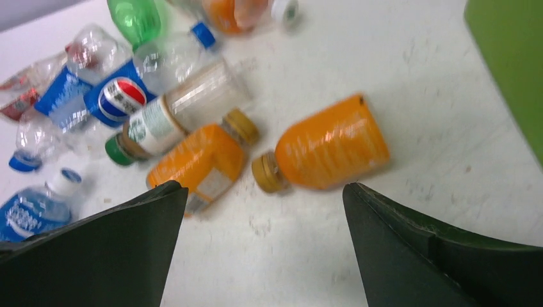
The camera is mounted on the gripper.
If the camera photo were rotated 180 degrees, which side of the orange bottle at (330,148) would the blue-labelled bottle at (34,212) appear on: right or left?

Right.

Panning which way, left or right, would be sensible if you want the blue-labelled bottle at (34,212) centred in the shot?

Left.

